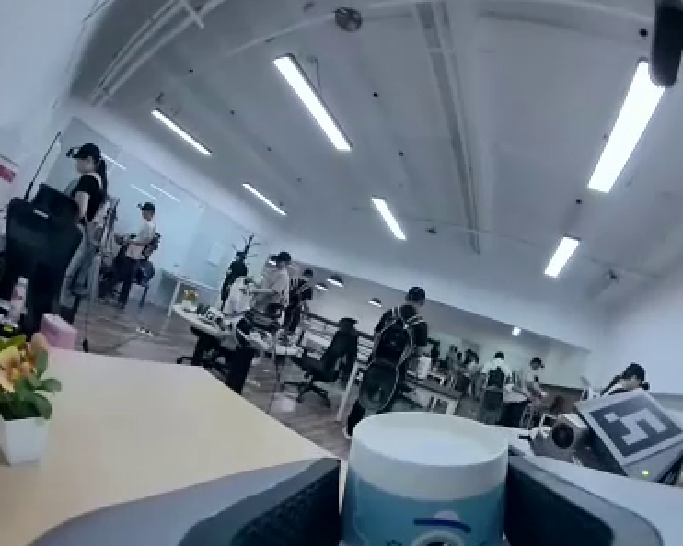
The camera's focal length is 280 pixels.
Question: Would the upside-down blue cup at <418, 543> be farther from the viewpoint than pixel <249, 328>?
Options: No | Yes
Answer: No

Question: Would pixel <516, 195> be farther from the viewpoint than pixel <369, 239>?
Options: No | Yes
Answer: No

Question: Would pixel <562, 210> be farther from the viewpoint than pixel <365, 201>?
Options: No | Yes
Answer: No

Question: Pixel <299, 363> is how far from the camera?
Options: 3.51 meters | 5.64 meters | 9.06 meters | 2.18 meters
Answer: 3.51 meters

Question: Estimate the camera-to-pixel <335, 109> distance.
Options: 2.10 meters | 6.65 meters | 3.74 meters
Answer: 3.74 meters

